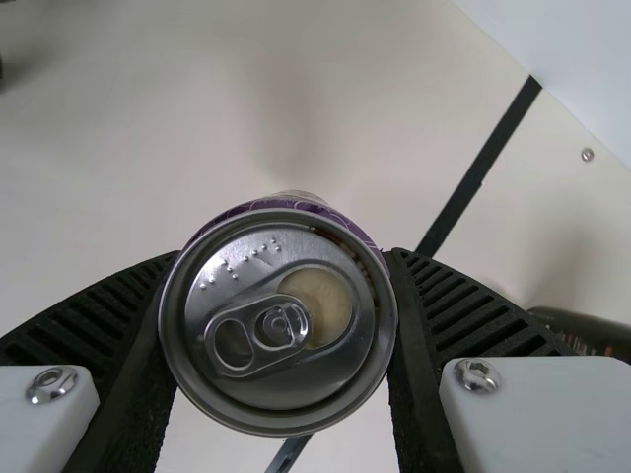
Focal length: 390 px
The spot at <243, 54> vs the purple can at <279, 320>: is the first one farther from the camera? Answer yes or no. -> yes
